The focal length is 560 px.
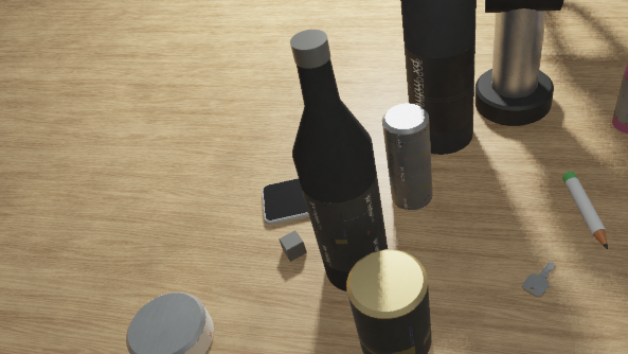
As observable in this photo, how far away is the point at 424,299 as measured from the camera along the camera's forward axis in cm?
48.5

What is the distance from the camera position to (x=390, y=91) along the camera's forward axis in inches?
34.52

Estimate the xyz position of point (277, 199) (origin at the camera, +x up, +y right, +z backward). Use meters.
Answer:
(-0.030, -0.046, -0.741)

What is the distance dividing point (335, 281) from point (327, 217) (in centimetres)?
11.6

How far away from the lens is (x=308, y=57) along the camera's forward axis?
0.439 meters

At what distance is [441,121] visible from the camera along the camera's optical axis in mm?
715

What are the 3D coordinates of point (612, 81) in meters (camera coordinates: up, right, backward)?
(0.144, 0.448, -0.799)

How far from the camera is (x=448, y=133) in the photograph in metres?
0.728

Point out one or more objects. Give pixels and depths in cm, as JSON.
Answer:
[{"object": "can", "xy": [408, 156], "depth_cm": 62.5}, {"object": "marker", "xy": [586, 208], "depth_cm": 62.5}]

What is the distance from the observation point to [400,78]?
35.27 inches

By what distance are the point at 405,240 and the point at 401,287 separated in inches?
7.05

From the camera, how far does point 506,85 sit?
0.749 metres

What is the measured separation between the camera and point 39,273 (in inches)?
29.04

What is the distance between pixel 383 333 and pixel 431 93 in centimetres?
32.3

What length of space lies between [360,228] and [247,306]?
0.178m
